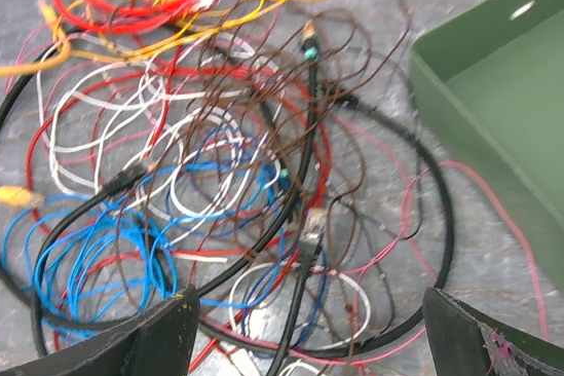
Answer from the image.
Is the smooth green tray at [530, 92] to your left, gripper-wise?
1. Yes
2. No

2

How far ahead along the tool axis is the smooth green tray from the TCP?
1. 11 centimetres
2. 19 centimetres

2

